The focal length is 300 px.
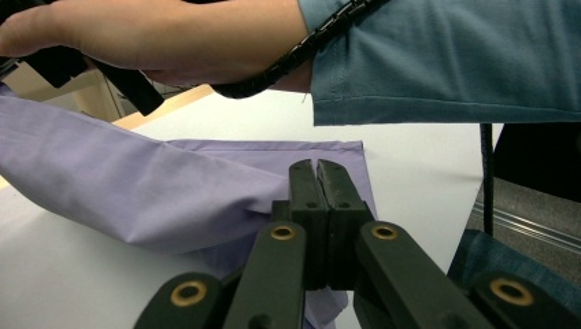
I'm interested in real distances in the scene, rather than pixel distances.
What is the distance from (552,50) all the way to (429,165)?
0.265 metres

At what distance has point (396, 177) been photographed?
39.5 centimetres

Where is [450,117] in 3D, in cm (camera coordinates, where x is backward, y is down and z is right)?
(-18.6, -3.0, 10.1)

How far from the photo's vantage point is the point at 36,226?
335 mm

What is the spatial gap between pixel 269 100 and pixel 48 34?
418mm

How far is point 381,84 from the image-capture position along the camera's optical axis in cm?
18.1

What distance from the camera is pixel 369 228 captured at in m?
0.074

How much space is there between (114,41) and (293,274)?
0.619ft

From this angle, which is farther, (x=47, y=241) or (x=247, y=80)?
(x=47, y=241)

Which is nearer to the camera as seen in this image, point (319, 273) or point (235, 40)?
point (319, 273)

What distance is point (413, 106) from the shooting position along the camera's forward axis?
18.4cm

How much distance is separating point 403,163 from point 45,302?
0.428m

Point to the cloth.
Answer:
(156, 191)

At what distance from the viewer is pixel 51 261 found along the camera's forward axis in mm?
299

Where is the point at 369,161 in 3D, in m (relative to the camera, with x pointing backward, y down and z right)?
(-0.426, -0.005, 0.114)

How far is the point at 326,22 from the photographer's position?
0.175 metres

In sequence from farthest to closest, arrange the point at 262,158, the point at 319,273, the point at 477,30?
the point at 262,158
the point at 477,30
the point at 319,273

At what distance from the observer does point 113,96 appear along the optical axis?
1635 millimetres
